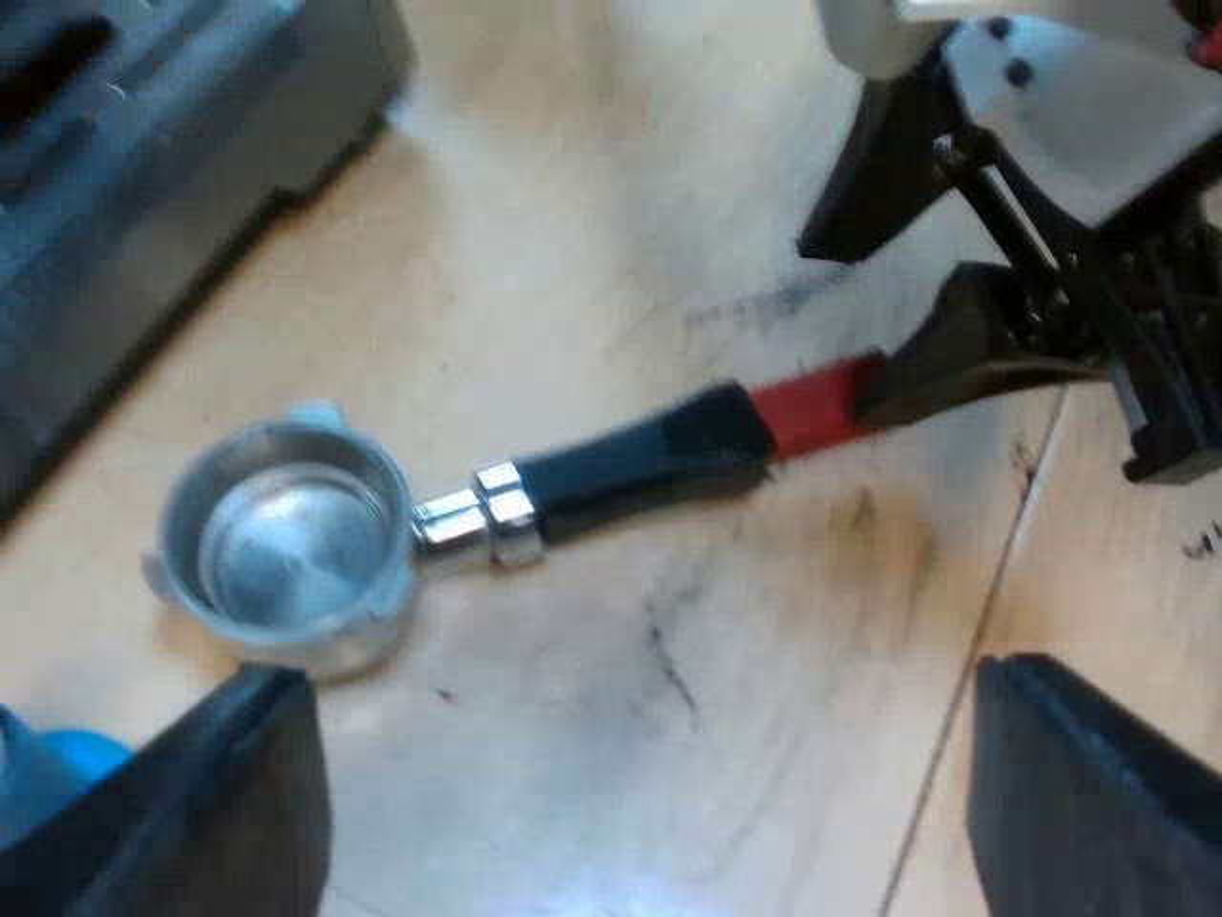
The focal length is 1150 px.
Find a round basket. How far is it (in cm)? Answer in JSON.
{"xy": [287, 553], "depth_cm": 29.7}
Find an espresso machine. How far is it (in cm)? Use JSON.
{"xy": [134, 172], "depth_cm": 30.7}
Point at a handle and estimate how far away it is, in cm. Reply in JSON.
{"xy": [631, 459], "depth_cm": 31.2}
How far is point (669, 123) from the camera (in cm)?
41.7
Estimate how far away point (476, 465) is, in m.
0.338
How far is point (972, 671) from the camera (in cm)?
32.2
